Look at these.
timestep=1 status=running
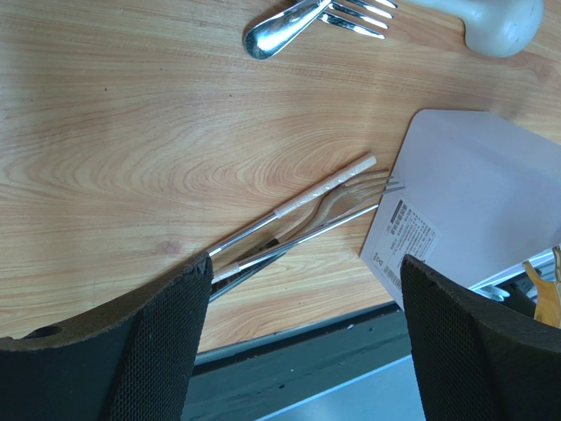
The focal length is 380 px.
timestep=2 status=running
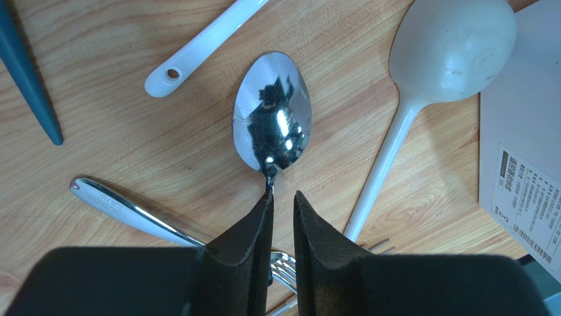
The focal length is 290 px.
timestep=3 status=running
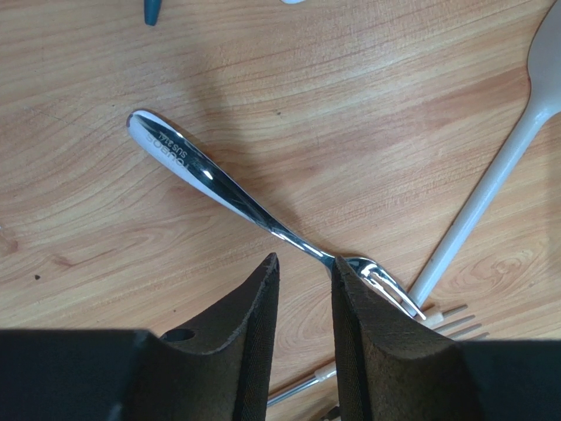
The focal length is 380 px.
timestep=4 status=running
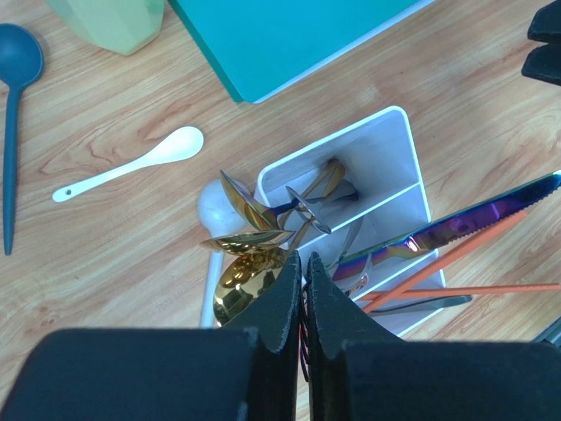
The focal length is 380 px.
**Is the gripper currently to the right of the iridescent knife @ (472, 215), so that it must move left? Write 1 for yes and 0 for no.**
0

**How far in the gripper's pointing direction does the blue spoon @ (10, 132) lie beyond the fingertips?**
~15.2 cm

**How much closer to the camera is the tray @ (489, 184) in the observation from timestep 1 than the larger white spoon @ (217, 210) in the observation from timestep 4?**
7.7 cm

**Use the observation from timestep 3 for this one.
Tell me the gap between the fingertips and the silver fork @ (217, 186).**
~4.6 cm

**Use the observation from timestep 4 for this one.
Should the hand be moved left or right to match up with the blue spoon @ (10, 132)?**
left

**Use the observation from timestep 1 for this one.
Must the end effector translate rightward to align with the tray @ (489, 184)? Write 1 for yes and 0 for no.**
1

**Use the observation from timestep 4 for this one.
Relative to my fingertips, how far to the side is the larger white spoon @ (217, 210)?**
left by 7.1 cm

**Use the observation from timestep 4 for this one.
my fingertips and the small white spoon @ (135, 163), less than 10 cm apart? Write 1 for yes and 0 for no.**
0

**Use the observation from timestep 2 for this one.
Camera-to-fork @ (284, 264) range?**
~20.3 cm

